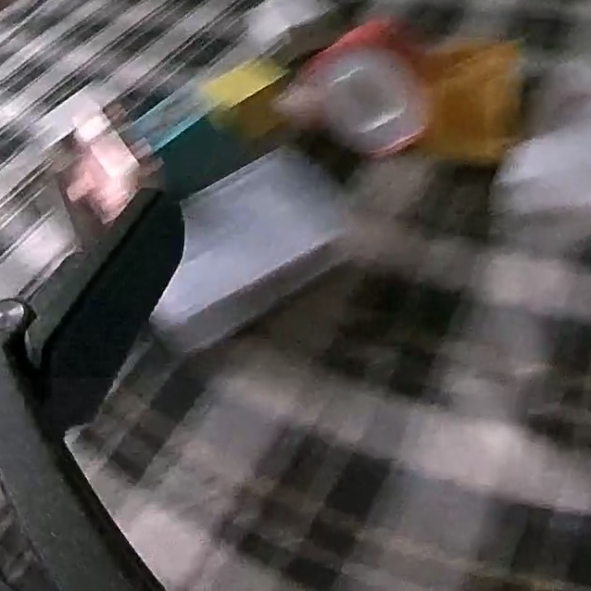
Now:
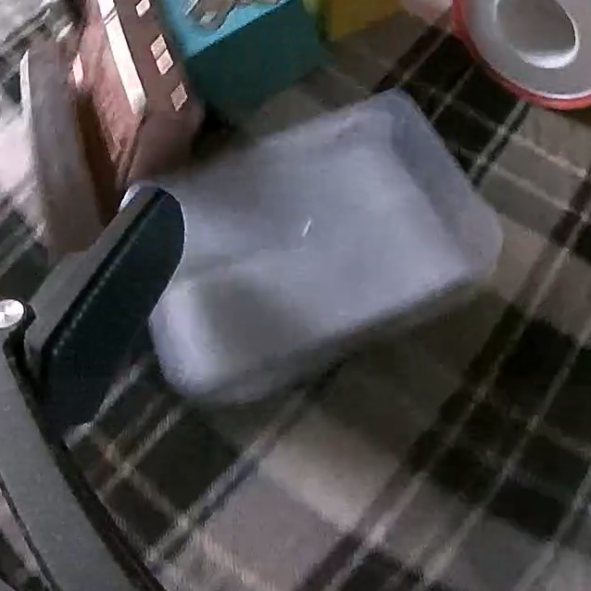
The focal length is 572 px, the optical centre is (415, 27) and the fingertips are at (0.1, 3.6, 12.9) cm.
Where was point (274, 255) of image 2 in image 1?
[214, 247]
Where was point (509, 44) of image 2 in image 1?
[354, 116]
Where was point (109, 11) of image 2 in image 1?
[100, 134]
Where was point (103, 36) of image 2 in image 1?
[92, 158]
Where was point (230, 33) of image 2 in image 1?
[180, 133]
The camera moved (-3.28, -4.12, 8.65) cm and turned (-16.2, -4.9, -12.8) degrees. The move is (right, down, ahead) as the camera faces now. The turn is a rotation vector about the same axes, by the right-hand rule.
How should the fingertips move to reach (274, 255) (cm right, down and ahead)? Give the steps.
Same point in image 1: (214, 247)
Lens distortion: large, but it mostly cancels out here
With the camera's turn undone = (214, 247) rotated by (16.2, 4.9, 12.8) degrees = (254, 33)
Disparity in y = 33 - 255 = -222 px
Pixels from centre = 33 - 27 = 6 px
Depth = (focal length × move down - pixels from centre × move ahead) / disparity = (572 × (-4.12) - 6 × 8.65) / (-222) = (-2356.64 - 51.9) / (-222) = -2408.54 / (-222) = 10.8 cm
Right of the camera ≈ -2.9 cm
Down from the camera ≈ 4.7 cm
From the fingertips = (right, down, depth) - fingertips = (-2.9, 4.7, 10.8) - (0.1, 3.6, 12.9) = (-3.0, 1.1, -2.1) cm
Would closing now pinch that exact spot? maybe
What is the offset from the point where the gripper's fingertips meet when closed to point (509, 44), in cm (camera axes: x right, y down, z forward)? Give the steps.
Same point in image 1: (354, 116)
Lens distortion: small
With the camera's turn undone = (354, 116) rotated by (16.2, 4.9, 12.8) degrees = (403, -56)
Disparity in x = 403 - 509 = -106 px
Pixels from centre = 403 - 415 = -12 px
Depth = (focal length × move right - pixels from centre × move ahead) / disparity = (572 × (-3.28) - (-12) × 8.65) / (-106) = (-1876.16 - (-103.8)) / (-106) = -1772.36 / (-106) = 16.7 cm
Right of the camera = (x - centre x) × depth / focal length = (509 - 415) × 16.7 / 572 = 2.7 cm
Down from the camera = (y - centre y) × depth / focal length = (44 - 27) × 16.7 / 572 = 0.5 cm
From the fingertips = (right, down, depth) - fingertips = (2.7, 0.5, 16.7) - (0.1, 3.6, 12.9) = (2.6, -3.1, 3.8) cm
Would closing now pinch that exact spot? no
